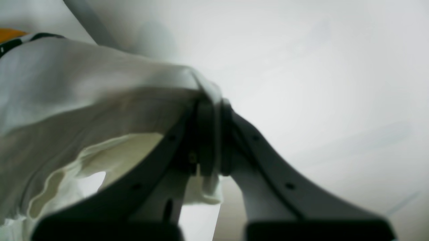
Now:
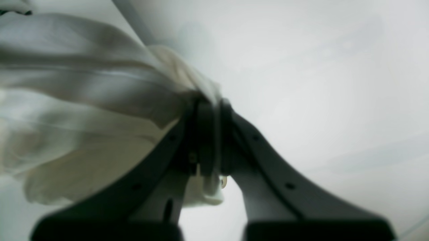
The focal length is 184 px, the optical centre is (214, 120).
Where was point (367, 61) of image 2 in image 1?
[319, 63]
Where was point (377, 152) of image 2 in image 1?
[332, 146]
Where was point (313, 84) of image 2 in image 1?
[273, 85]
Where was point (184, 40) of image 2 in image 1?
[146, 42]
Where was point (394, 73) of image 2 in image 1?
[342, 74]
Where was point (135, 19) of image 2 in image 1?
[92, 19]
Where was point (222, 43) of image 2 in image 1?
[185, 45]
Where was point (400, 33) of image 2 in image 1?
[345, 38]
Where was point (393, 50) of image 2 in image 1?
[340, 53]
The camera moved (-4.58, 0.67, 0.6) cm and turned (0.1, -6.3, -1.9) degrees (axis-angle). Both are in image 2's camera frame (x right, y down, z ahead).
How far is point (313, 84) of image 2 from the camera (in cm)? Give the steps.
Match in image 1: (273, 85)
Lens distortion: small
Corrected for the turn = (273, 85) rotated by (-0.1, 6.3, 1.9) degrees = (297, 86)
Disparity in x = 297 - 313 = -16 px
Pixels from centre = 297 - 214 = 83 px
Depth = (focal length * move right - pixels from centre * move ahead) / disparity = (184 * (-4.58) - 83 * 0.6) / (-16) = (-842.72 - 49.8) / (-16) = -892.52 / (-16) = 55.8 cm
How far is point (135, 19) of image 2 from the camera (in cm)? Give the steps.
Match in image 1: (92, 19)
Lens distortion: small
Corrected for the turn = (92, 19) rotated by (-0.1, 6.3, 1.9) degrees = (122, 22)
Disparity in x = 122 - 135 = -13 px
Pixels from centre = 122 - 214 = -92 px
Depth = (focal length * move right - pixels from centre * move ahead) / disparity = (184 * (-4.58) - (-92) * 0.6) / (-13) = (-842.72 - (-55.2)) / (-13) = -787.52 / (-13) = 60.6 cm
